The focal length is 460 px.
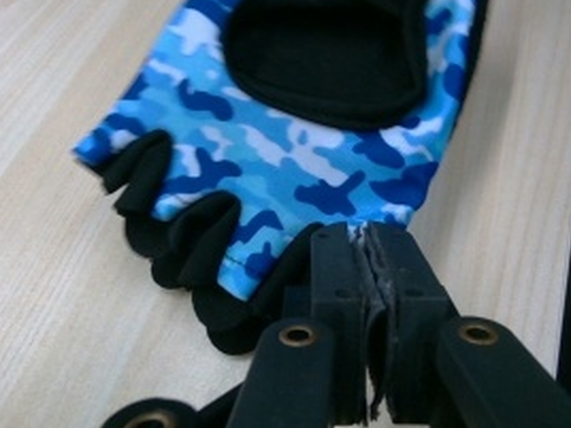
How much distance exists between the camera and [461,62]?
11.7 cm

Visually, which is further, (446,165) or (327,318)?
(446,165)

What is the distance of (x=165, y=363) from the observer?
132 mm

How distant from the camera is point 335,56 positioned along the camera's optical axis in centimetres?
13.3

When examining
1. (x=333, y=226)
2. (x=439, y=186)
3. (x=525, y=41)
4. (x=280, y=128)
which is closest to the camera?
(x=333, y=226)

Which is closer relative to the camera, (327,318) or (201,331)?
(327,318)

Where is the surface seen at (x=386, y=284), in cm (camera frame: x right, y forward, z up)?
(1.7, 7.8, -1.2)

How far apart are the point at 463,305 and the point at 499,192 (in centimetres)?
3.9

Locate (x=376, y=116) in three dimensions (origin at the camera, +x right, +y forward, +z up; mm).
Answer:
(23, 117, 25)

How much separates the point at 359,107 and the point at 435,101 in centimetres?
2.0

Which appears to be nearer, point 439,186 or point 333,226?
point 333,226

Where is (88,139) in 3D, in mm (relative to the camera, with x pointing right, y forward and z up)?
(-52, 127, 20)

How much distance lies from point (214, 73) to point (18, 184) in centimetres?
9.5

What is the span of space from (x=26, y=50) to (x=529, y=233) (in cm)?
21.5

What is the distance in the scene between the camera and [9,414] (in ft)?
0.44

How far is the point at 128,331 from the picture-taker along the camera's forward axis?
139mm

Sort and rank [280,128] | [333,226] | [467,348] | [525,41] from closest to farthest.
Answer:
[467,348], [333,226], [280,128], [525,41]

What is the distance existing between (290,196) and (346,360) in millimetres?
55

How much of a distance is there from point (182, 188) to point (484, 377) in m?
0.09

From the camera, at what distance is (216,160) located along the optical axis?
0.404ft

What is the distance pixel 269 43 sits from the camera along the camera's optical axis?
0.14 meters

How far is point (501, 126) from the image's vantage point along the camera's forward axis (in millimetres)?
149

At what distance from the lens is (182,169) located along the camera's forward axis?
0.406ft
